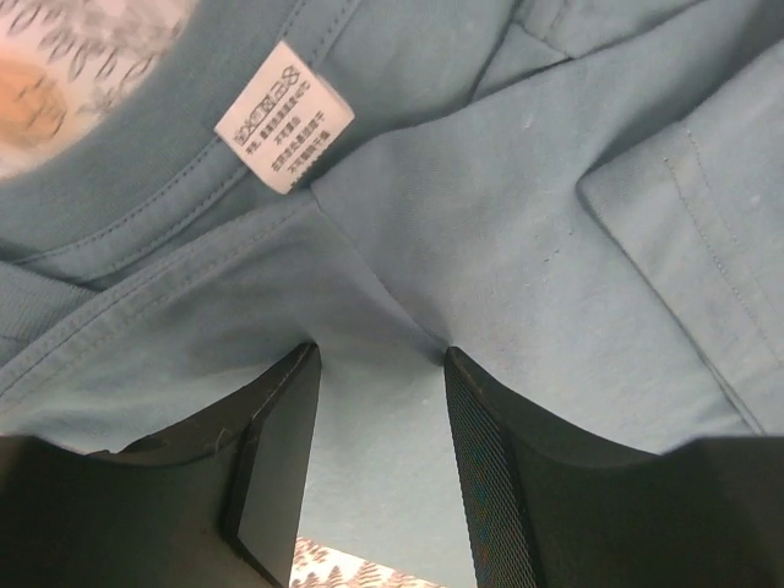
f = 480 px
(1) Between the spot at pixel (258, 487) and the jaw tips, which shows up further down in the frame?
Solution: The spot at pixel (258, 487).
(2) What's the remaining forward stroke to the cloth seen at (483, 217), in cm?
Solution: 1.9 cm.
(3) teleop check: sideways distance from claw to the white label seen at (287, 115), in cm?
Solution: Left by 2.0 cm.
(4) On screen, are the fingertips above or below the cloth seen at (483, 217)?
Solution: Below.
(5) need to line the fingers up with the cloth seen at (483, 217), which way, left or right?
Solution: Right.
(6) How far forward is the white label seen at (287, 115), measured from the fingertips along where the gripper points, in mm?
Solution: 18 mm.
